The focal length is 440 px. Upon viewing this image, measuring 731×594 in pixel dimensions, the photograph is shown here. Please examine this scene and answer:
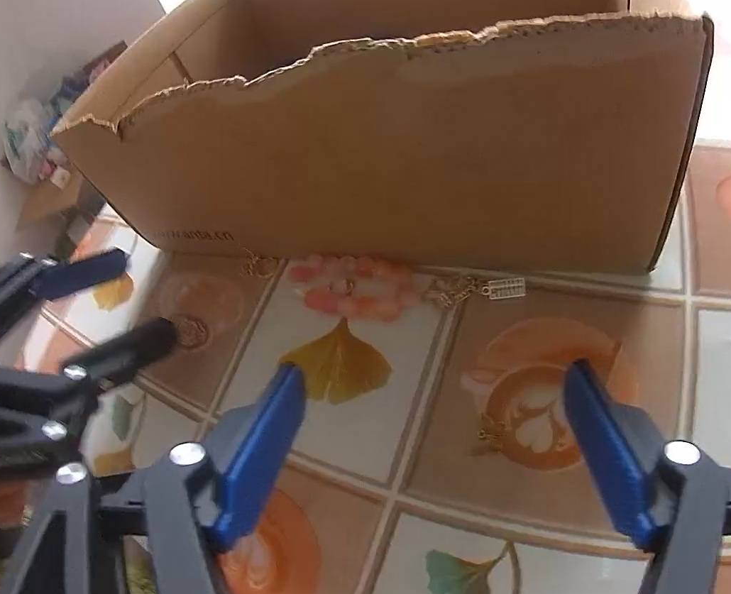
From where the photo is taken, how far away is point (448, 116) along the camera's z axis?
0.115 meters

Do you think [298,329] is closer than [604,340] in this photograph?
No

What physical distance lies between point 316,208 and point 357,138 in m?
0.049

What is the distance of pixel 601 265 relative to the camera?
0.511ft

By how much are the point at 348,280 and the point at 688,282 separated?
0.153 m

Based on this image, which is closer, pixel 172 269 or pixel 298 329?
pixel 298 329

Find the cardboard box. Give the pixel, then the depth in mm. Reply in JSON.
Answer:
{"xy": [405, 147], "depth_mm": 131}

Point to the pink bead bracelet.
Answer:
[355, 289]

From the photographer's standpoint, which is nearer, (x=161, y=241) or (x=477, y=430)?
(x=477, y=430)

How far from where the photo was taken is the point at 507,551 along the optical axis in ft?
0.407

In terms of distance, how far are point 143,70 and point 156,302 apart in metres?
0.157

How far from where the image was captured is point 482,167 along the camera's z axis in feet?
0.424

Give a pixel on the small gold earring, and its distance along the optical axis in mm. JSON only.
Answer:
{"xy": [492, 435], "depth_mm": 147}

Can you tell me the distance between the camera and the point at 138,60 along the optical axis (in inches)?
9.29

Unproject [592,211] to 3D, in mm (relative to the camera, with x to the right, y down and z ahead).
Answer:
(77, -28, 131)

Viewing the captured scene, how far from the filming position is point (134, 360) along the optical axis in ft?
0.514

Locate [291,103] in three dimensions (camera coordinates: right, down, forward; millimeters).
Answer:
(-25, -60, 126)

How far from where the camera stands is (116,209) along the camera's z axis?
0.797 feet

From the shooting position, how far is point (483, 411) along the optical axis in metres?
0.153
